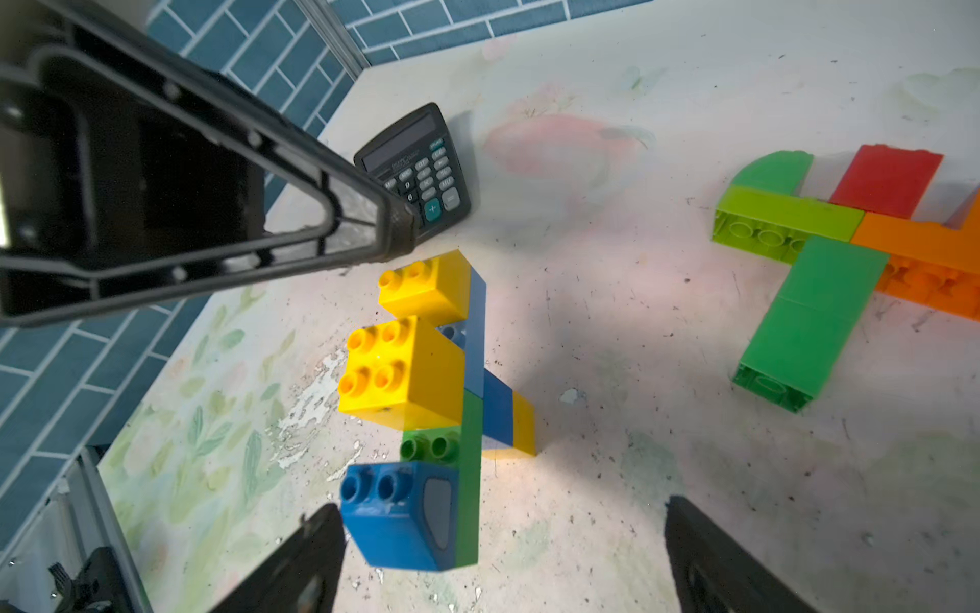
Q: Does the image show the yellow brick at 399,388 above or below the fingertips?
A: above
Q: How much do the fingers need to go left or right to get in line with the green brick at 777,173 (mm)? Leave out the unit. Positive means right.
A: 166
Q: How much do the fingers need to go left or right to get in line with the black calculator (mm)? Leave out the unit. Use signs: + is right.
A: -101
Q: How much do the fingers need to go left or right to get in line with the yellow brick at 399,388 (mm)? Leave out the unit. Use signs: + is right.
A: -34
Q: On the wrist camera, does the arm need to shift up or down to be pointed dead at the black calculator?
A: up
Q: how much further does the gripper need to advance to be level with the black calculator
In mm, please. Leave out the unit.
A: 367
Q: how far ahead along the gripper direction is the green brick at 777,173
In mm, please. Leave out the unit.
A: 158
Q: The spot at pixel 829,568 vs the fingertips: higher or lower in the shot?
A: lower
